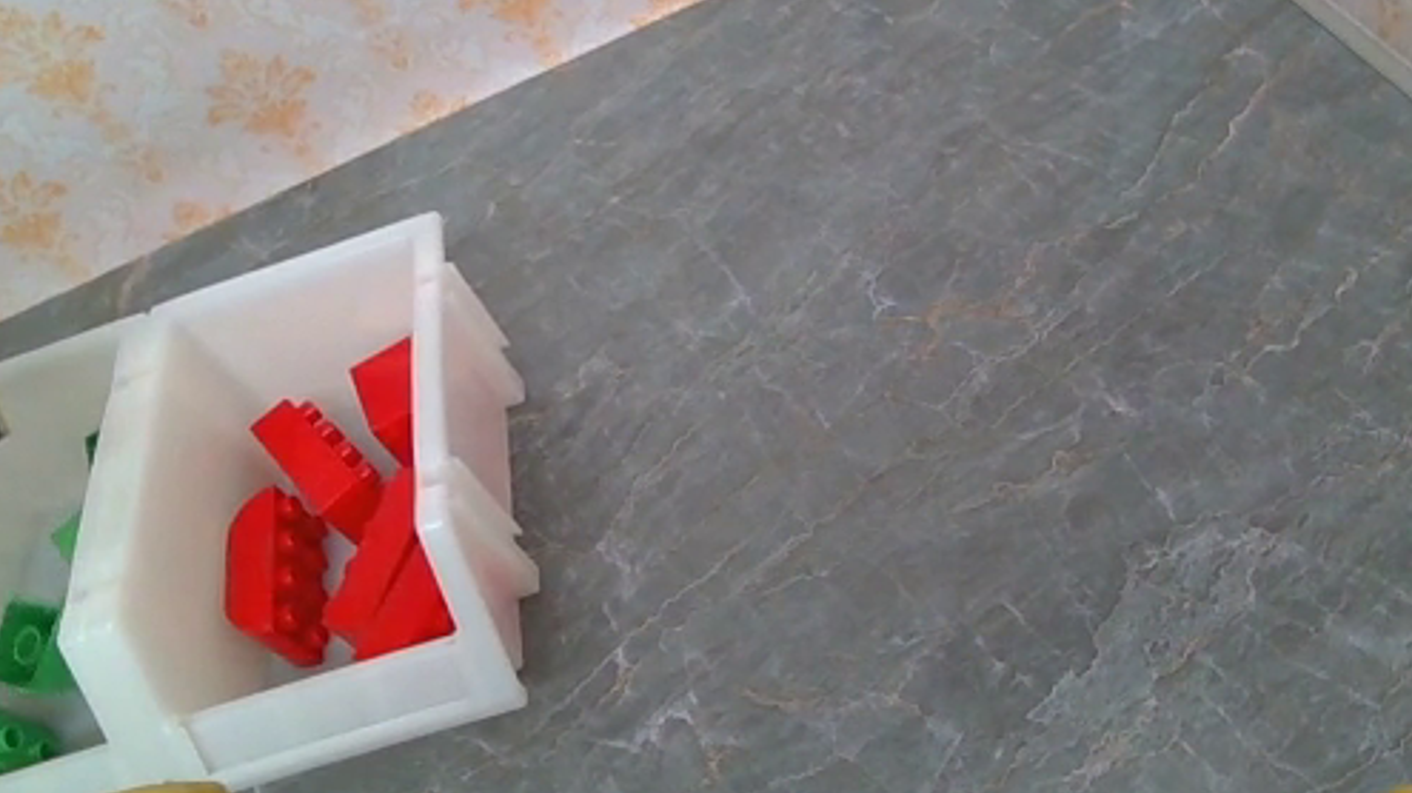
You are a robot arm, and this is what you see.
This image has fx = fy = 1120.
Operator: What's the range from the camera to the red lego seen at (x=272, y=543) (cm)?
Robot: 40.0 cm, roughly.
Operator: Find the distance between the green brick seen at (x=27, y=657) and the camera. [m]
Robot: 0.416 m, roughly.
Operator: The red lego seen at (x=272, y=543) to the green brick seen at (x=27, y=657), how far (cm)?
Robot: Straight line: 11.2 cm.
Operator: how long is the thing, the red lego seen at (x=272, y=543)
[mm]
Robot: It's about 61 mm long.
